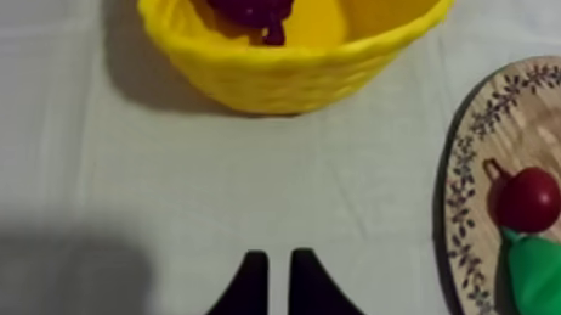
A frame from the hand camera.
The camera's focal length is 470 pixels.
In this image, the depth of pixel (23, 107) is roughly 32.5 centimetres.
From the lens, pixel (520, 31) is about 40.7 centimetres away.
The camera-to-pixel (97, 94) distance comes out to 33.5 centimetres.
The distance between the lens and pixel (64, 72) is 33.8 centimetres.
